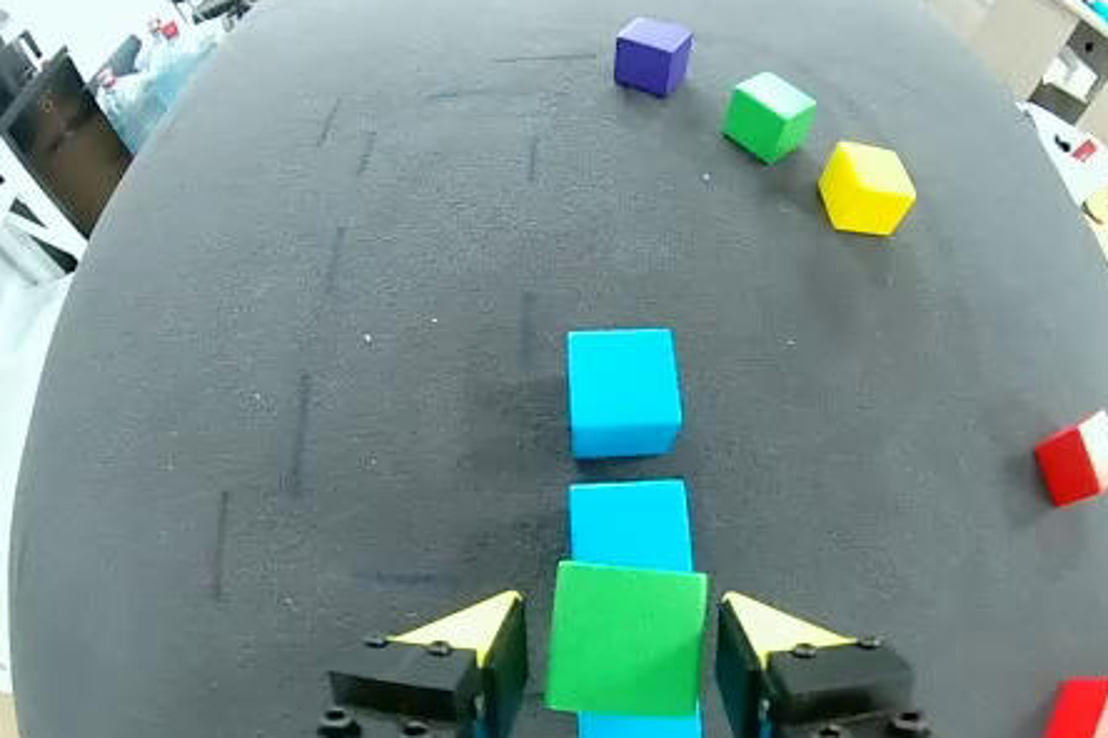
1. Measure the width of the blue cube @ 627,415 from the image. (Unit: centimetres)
approximately 3.0 centimetres
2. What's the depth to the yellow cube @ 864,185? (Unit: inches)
approximately 7.4 inches
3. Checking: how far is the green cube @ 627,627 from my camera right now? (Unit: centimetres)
approximately 9.2 centimetres
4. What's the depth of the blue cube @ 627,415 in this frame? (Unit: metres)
approximately 0.144 metres
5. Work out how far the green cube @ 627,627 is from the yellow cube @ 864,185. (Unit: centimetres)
approximately 19.2 centimetres
